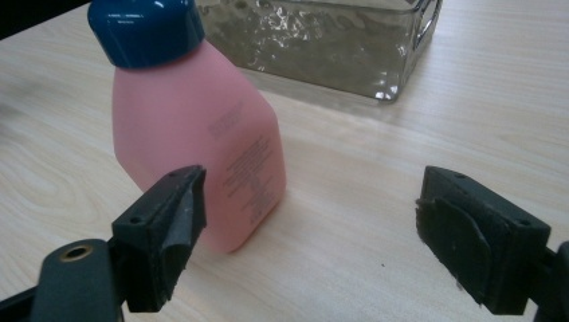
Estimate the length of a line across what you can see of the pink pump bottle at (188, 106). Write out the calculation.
Physical size ≈ 6.7 cm
Edge pixels: (118, 158), (237, 71)
Size in the image = √((237 - 118)² + (158 - 71)²) = 147 px
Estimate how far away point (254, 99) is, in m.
0.134
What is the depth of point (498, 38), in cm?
30.7
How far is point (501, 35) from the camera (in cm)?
31.0
